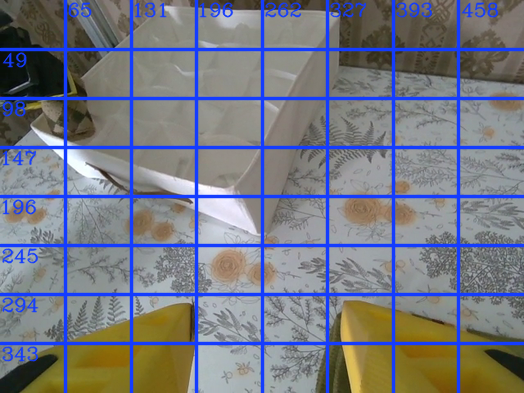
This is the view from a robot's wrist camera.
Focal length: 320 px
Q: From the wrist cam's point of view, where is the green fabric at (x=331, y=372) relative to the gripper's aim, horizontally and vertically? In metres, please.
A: 0.061 metres right / 0.193 metres down
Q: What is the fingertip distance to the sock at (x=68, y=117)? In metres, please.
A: 0.415 metres
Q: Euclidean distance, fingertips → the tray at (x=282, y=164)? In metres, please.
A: 0.302 metres
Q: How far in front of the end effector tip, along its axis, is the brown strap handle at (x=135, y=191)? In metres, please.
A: 0.309 metres
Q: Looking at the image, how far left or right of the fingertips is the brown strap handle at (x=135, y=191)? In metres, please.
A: 0.166 metres left
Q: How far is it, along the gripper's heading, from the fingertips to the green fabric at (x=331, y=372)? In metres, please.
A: 0.121 metres
